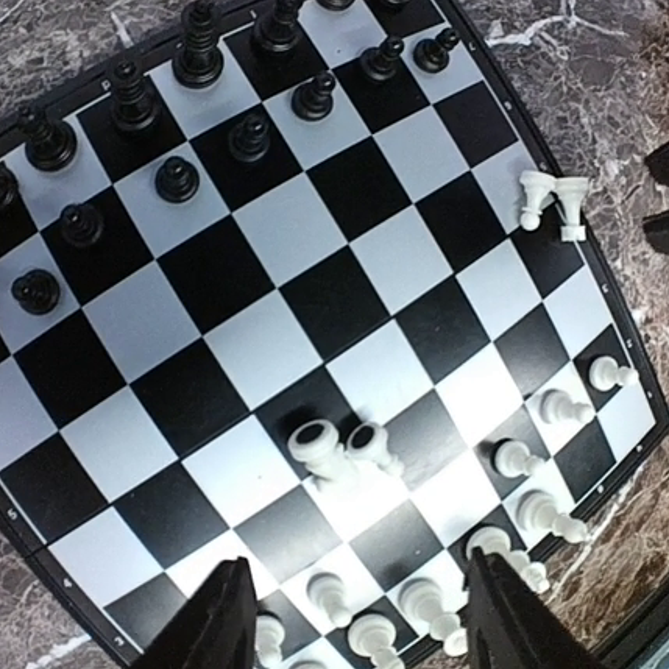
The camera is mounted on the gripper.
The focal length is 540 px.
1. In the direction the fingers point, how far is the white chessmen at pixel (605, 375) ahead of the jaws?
0.128 meters
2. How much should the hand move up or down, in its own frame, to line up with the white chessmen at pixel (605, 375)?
Down: 0.035 meters
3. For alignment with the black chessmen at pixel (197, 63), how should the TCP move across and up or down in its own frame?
Left: 0.056 meters and up: 0.093 meters
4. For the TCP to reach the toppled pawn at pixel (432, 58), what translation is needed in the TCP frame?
Right: 0.031 meters, up: 0.095 meters and forward: 0.164 meters
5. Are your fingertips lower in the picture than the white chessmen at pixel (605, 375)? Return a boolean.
True
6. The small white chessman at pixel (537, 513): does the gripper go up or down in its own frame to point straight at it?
Down
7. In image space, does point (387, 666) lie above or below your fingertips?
Below
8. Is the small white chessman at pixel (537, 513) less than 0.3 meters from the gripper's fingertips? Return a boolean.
True
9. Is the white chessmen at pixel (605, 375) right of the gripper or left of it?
Right
